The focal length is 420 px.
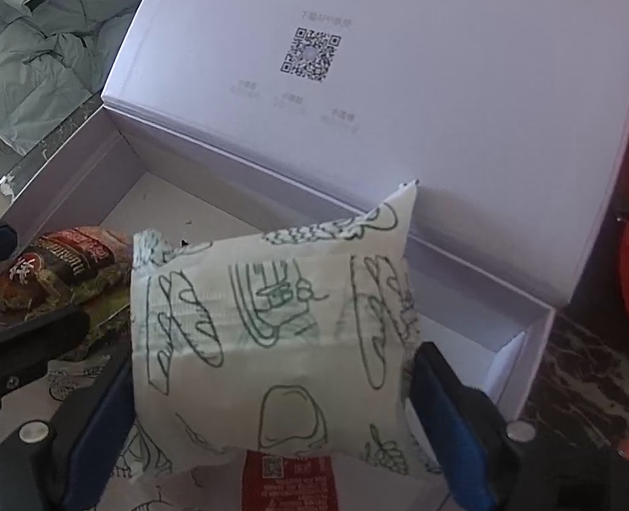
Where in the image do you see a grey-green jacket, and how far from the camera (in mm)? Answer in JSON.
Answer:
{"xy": [8, 4], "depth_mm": 448}

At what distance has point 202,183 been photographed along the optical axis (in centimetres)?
19.7

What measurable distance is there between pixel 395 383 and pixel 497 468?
0.099 feet

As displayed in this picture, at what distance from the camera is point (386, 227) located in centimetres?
10.6

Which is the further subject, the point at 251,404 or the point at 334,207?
the point at 334,207

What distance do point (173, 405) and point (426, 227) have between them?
0.290 feet

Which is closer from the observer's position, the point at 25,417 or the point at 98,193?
the point at 25,417

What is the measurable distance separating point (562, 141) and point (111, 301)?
17.8 cm

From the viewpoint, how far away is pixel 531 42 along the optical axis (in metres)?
0.108

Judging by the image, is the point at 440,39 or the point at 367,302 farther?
the point at 440,39

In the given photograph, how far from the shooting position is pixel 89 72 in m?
0.635

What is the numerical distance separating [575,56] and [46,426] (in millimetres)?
173

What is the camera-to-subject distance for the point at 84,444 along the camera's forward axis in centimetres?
6.8

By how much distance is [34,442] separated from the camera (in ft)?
0.203

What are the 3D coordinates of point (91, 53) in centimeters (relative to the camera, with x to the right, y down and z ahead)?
(-41.5, -38.0, 63.4)

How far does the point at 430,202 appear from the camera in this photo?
0.125 metres

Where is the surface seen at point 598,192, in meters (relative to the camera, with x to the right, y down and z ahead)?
(0.086, -0.018, 0.103)

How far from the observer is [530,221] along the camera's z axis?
0.113 m
